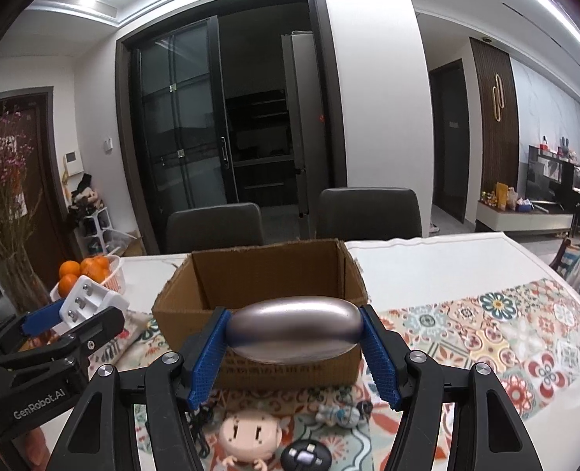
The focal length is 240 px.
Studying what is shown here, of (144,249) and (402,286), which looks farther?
(144,249)

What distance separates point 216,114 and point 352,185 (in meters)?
0.99

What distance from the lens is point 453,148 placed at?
250.2 cm

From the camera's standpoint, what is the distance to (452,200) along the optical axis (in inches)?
106.55

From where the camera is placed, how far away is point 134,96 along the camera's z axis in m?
1.31

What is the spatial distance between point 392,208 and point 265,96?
2.88m

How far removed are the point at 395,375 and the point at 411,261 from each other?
0.54 metres

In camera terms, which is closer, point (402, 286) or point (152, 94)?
point (402, 286)

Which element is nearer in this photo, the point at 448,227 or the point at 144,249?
the point at 144,249

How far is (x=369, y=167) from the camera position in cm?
135.3

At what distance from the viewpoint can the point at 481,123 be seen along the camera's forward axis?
1730 millimetres

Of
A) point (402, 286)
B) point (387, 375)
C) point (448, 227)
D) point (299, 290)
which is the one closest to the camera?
point (387, 375)

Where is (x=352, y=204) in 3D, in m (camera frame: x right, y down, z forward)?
(0.216, -0.108, 0.815)

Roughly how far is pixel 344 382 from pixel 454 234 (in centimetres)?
266.6

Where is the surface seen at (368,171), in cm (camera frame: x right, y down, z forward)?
(47.3, -38.9, 136.6)

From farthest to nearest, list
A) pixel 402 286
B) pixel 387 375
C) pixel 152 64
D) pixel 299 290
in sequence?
pixel 152 64 → pixel 402 286 → pixel 299 290 → pixel 387 375

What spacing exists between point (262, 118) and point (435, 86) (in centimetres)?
256.8

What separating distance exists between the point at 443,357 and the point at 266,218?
296.3 cm

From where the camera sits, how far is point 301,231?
1.85 m

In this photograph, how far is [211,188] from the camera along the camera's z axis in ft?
5.23

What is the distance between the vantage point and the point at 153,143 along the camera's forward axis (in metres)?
1.47

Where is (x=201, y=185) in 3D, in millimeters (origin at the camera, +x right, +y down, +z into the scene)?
(-621, -358, 1593)

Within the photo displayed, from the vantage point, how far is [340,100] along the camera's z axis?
1.21 meters
